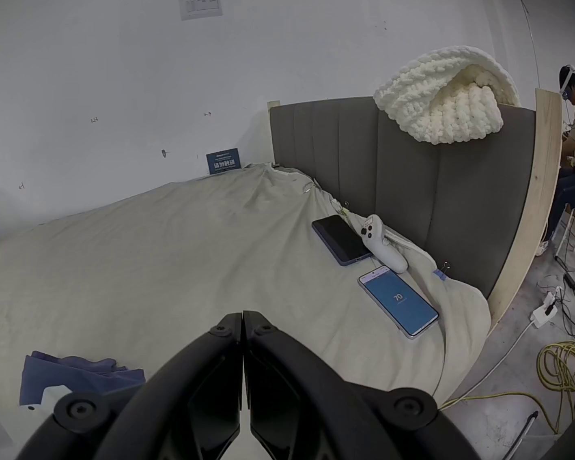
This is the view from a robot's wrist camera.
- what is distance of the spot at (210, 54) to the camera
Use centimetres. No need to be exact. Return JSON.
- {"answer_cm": 91}
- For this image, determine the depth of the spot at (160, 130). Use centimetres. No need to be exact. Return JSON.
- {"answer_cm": 98}
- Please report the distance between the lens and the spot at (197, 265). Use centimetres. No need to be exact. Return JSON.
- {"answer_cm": 48}
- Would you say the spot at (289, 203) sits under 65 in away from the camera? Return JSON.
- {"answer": true}
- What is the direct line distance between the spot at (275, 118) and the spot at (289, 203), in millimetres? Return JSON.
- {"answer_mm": 548}
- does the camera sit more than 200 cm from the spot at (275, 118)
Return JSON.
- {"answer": false}
